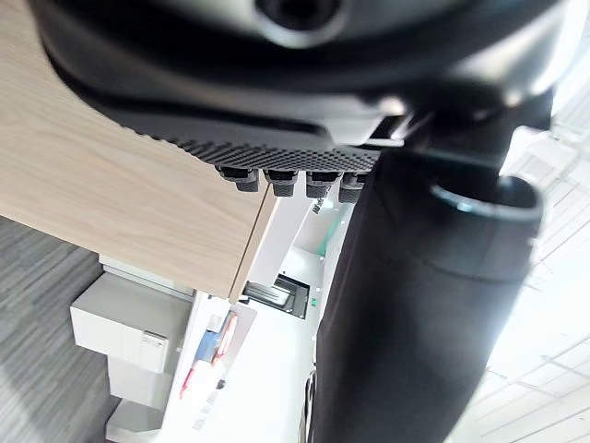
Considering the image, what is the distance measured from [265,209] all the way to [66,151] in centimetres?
28.7

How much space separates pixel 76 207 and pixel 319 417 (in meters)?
0.535

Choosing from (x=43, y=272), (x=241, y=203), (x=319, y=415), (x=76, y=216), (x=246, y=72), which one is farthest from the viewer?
(x=43, y=272)

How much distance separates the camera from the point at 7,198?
0.449 metres

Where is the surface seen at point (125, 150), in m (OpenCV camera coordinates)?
(-0.240, -0.114, 0.365)

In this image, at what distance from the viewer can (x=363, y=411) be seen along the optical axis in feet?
0.179

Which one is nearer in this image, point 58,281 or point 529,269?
point 529,269

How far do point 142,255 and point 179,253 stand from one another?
0.074 metres

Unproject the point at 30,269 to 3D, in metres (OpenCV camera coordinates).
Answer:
(-1.191, 0.145, 1.169)

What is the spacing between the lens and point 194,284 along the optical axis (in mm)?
507

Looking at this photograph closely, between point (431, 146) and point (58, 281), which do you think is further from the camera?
point (58, 281)

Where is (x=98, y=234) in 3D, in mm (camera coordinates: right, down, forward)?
(-355, -3, 468)

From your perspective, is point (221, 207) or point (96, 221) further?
point (96, 221)

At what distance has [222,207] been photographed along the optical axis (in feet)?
1.297

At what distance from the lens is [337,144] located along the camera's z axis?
0.176 ft

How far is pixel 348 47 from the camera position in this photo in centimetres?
3.9

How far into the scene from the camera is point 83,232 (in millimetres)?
469

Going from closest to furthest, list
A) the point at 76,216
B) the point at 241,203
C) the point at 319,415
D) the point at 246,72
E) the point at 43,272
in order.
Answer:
the point at 246,72, the point at 319,415, the point at 241,203, the point at 76,216, the point at 43,272

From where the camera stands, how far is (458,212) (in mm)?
41

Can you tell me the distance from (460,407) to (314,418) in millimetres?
35

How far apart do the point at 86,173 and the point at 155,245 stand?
0.140 metres

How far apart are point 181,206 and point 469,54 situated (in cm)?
42.4

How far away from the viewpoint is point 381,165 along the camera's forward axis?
5.1 cm
